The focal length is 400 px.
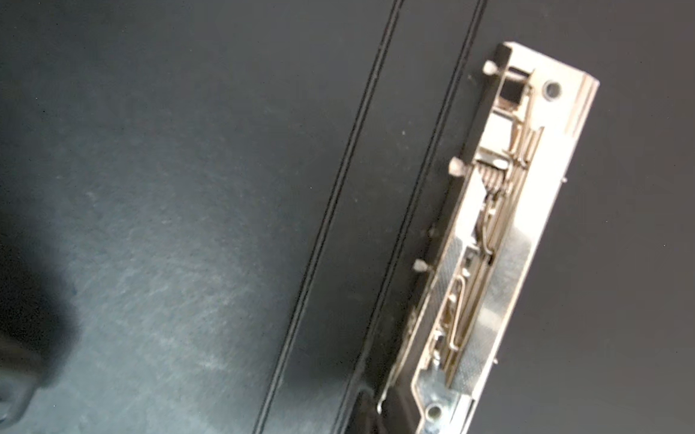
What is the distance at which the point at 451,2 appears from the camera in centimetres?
9.4

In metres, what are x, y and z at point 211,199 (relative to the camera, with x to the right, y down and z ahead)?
(-0.033, -0.004, 0.102)

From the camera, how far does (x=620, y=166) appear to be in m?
0.104

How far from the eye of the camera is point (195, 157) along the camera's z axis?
0.325 ft

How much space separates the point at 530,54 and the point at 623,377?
0.093 metres

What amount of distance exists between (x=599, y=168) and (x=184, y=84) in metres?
0.108

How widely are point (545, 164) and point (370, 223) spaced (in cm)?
4.6

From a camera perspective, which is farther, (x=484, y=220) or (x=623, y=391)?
(x=623, y=391)

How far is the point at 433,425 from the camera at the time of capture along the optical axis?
0.108 metres

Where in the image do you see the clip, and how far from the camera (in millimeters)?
(502, 241), 95 millimeters

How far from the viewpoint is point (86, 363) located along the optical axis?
10.9 centimetres

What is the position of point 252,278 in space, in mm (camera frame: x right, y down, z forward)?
(-24, 14, 107)

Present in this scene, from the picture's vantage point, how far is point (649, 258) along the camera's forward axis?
0.358 ft

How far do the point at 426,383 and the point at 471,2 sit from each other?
0.295 feet

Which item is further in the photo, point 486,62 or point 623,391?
point 623,391

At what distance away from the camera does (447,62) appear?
96mm

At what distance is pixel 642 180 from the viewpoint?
0.344 ft
